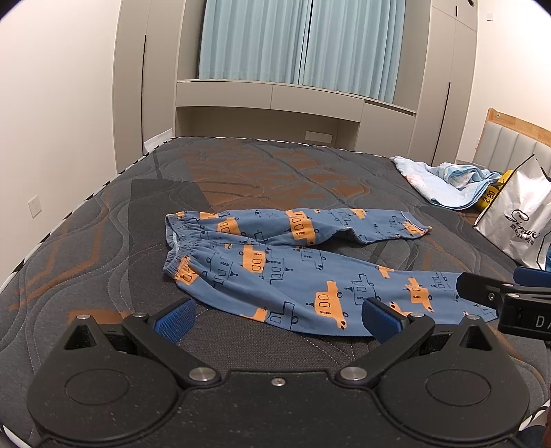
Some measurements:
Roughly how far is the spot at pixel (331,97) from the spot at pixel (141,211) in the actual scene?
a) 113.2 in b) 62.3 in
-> b) 62.3 in
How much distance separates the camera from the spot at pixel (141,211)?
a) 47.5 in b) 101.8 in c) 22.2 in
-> c) 22.2 in
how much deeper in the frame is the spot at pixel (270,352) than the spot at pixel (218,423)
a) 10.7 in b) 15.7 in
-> a) 10.7 in
